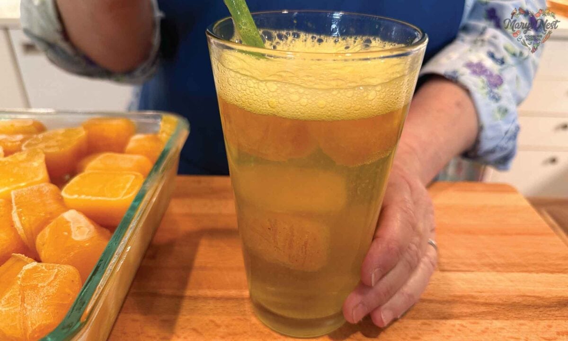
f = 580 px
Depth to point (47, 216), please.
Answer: 30.5 centimeters
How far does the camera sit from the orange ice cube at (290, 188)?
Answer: 25.2 centimeters
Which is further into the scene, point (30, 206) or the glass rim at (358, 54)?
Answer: Point (30, 206)
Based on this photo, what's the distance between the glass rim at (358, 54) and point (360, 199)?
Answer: 7.0 centimeters
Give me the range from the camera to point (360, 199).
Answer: 26.0 centimeters
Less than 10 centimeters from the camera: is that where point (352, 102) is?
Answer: No
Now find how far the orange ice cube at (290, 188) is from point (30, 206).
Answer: 14.8 centimeters
